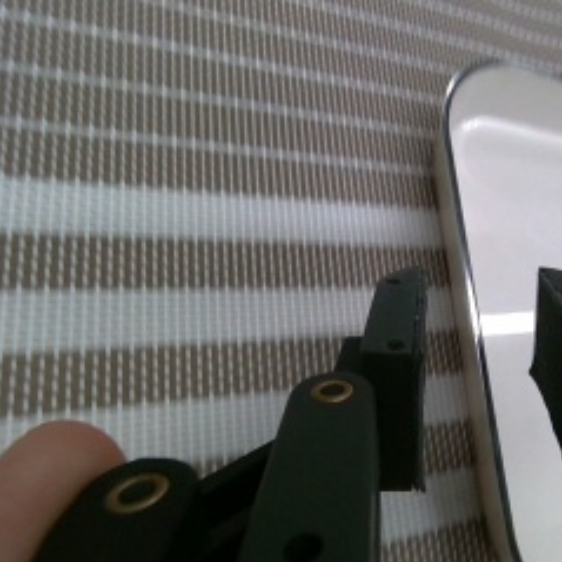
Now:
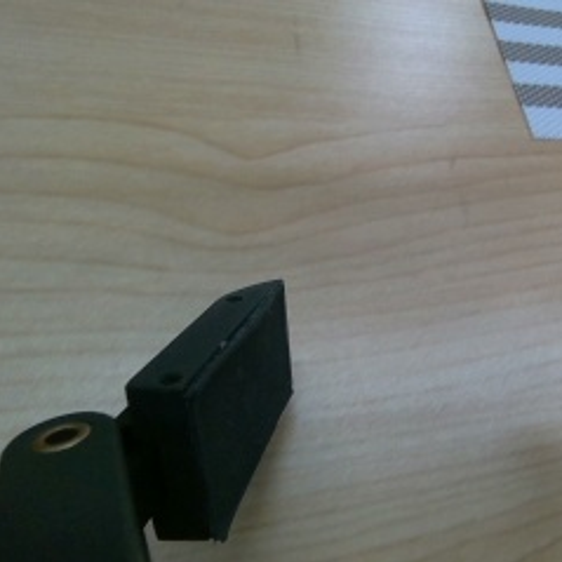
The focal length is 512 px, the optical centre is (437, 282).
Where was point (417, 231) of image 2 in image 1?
out of view
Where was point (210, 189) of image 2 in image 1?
out of view
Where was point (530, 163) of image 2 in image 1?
out of view
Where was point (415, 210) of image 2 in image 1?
out of view
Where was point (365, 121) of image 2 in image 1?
out of view
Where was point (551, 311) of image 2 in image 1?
out of view
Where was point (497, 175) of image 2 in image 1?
out of view
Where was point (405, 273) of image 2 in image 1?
out of view
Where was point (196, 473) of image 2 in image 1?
on the gripper
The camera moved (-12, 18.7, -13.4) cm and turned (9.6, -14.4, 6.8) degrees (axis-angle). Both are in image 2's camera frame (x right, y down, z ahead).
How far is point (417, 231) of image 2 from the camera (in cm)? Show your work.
Match in image 1: out of view, so can't triangulate
Depth ~ 13.7 cm
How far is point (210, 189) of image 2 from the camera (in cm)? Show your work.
Match in image 1: out of view, so can't triangulate
Depth ~ 13.0 cm
